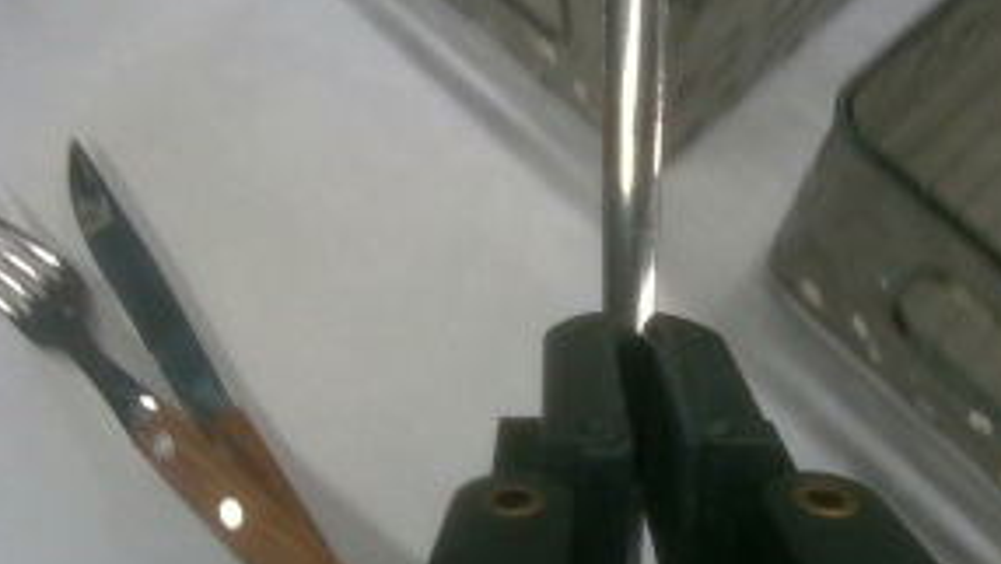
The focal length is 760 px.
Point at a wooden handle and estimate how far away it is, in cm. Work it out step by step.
Pixel: (267, 534)
Endpoints: (225, 544), (272, 497)
Span in pixels = sqrt((272 - 225)^2 + (544 - 497)^2) = 66 px
Real span: about 1.5 cm
Depth = focal length * real span / span in pixels = 760 * 1.5 / 66 = 17.3 cm
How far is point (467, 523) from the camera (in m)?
0.067
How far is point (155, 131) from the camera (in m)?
0.247
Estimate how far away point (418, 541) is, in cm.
20.3
